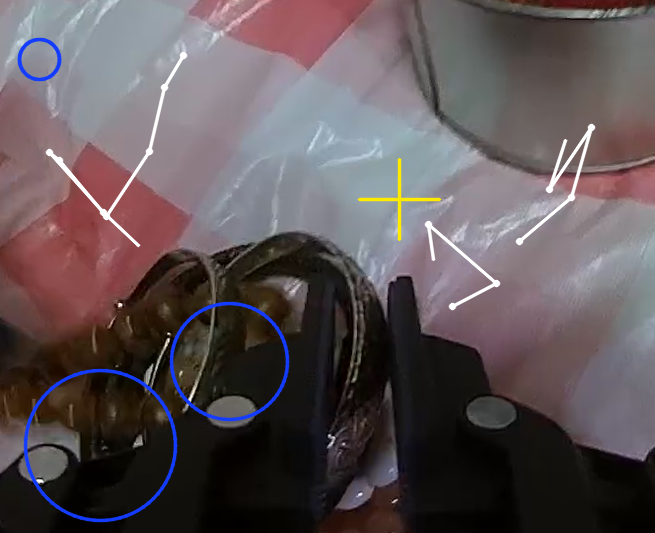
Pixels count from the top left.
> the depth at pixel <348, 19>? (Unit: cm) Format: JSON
{"answer_cm": 18.1}
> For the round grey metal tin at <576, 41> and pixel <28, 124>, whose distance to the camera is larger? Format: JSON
{"answer": "pixel <28, 124>"}
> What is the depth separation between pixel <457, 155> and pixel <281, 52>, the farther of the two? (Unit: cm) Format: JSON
{"answer_cm": 2.4}
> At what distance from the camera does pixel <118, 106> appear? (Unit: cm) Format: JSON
{"answer_cm": 19.6}
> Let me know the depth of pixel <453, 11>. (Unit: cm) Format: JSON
{"answer_cm": 12.1}
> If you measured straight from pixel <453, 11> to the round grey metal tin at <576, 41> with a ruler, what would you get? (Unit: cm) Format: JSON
{"answer_cm": 2.8}
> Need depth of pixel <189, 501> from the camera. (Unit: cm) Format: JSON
{"answer_cm": 6.9}
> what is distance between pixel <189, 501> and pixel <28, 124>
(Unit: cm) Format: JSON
{"answer_cm": 18.9}
